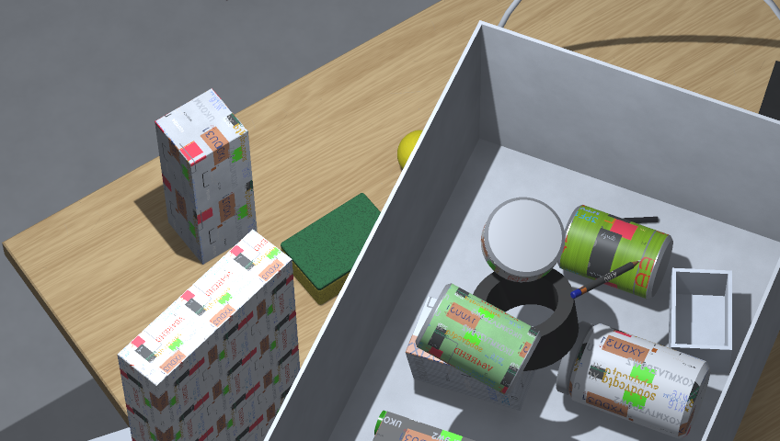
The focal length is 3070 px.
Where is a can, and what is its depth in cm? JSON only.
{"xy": [614, 248], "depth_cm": 331.1}
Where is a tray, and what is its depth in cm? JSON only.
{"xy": [702, 315], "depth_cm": 334.2}
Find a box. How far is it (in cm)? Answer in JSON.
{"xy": [217, 353], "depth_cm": 301.8}
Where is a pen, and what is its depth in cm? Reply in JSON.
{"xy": [603, 279], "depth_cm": 320.0}
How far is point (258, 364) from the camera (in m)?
3.115
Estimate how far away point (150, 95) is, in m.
4.445
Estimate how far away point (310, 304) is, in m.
3.364
